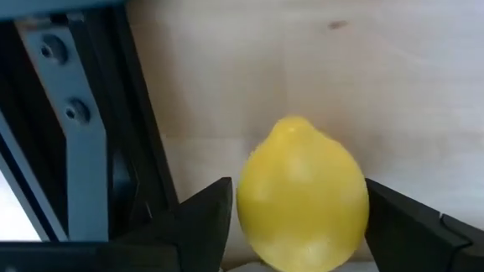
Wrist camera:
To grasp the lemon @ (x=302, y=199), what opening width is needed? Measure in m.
roughly 0.044 meters
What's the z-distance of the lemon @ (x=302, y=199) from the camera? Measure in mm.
roughly 81 millimeters
